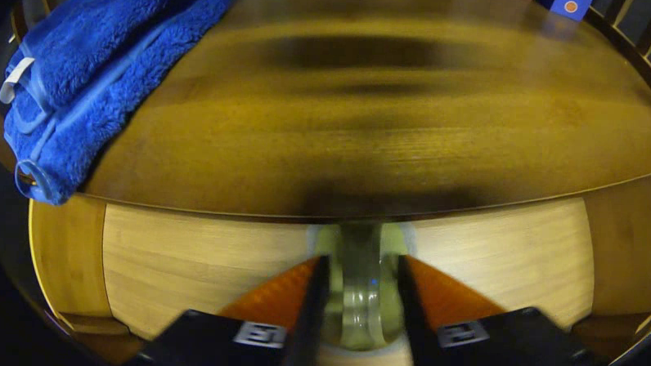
I'm wondering how far pixel [162, 128] is from pixel [536, 145].
A. 7.9 cm
B. 15.1 cm
Answer:
B. 15.1 cm
What depth would a depth sensor at the camera report for pixel [262, 307]?
A. 58.2 cm
B. 31.6 cm
C. 9.3 cm
D. 17.2 cm
Answer:
C. 9.3 cm
What distance is pixel [449, 174] from the camera at?
A. 7.6 cm
B. 12.1 cm
Answer:
A. 7.6 cm
I want to know how far pixel [562, 16] is from the camera.
A. 5.4 cm
B. 10.8 cm
Answer:
B. 10.8 cm
Order pixel [536, 145] and pixel [321, 51] by distance to the camera: which is closest?
A. pixel [536, 145]
B. pixel [321, 51]
Answer:
A. pixel [536, 145]
